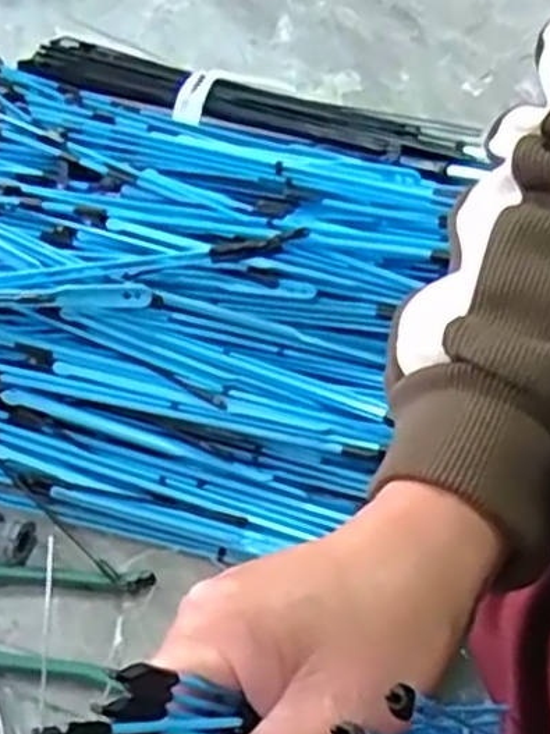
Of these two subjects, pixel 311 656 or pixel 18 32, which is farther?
pixel 18 32

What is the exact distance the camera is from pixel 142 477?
1.543 ft

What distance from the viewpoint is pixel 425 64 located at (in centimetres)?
69.2

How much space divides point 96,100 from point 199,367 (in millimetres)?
222

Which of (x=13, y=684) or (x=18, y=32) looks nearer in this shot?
(x=13, y=684)

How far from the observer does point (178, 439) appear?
1.562ft

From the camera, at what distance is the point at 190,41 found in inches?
28.66

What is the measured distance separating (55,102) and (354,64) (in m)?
0.235

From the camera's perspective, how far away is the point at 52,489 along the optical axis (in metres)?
0.470

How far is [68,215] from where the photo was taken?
52.1 centimetres

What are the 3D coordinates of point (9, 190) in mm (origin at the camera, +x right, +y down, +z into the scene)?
(-154, -101, 538)

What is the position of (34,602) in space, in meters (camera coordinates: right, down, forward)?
(-0.120, 0.118, 0.460)

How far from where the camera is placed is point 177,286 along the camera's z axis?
47.9 centimetres

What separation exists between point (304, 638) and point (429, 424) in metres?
0.089

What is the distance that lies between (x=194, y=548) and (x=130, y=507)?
0.038m

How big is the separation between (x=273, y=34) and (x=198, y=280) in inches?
13.13

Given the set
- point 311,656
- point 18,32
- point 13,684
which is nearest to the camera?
point 311,656

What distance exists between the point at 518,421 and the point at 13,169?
15.00 inches

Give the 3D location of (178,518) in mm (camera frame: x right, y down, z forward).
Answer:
(-49, 77, 466)

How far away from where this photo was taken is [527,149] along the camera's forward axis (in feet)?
1.097

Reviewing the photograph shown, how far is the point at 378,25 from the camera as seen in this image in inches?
28.40

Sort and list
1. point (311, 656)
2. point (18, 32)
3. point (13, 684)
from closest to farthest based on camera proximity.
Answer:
point (311, 656), point (13, 684), point (18, 32)
